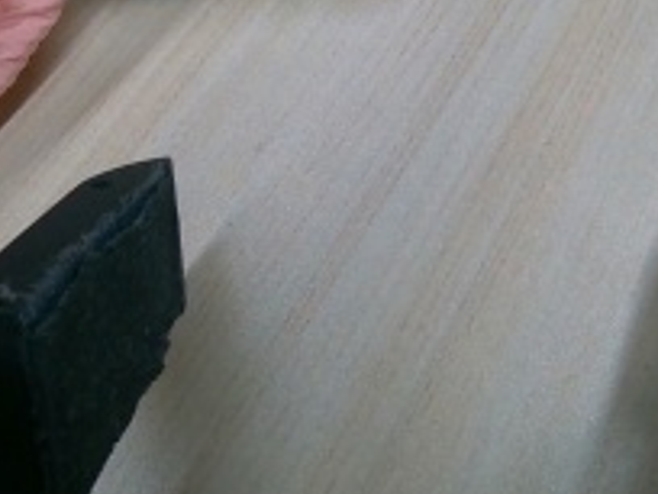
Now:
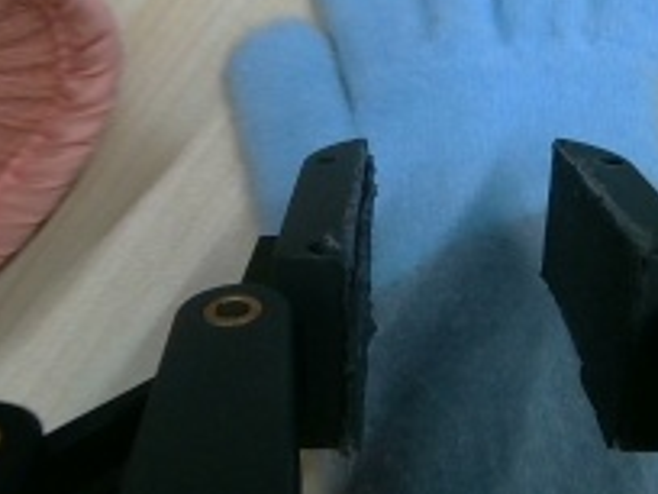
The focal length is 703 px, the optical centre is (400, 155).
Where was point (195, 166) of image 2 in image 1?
[168, 60]
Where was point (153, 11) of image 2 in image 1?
out of view
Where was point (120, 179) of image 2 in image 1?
[90, 76]
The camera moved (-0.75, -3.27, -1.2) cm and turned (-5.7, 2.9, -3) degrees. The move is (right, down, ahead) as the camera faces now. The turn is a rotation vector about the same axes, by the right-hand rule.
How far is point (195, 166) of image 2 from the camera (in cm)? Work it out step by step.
Same point in image 1: (168, 60)
Lens distortion: small
Without the rotation = (168, 60) rotated by (5.7, -2.9, 3) degrees = (130, -28)
Parallax in y = -28 - 166 = -194 px
Pixels from centre = -28 - 155 = -183 px
Depth = (focal length * move down - pixels from centre * move ahead) / parallax = (703 * (-3.27) - (-183) * (-1.2)) / (-194) = (-2298.81 - 219.6) / (-194) = -2518.41 / (-194) = 13.0 cm
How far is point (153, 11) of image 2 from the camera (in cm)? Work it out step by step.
Same point in image 1: out of view, so can't triangulate
Estimated depth ~ 14.2 cm
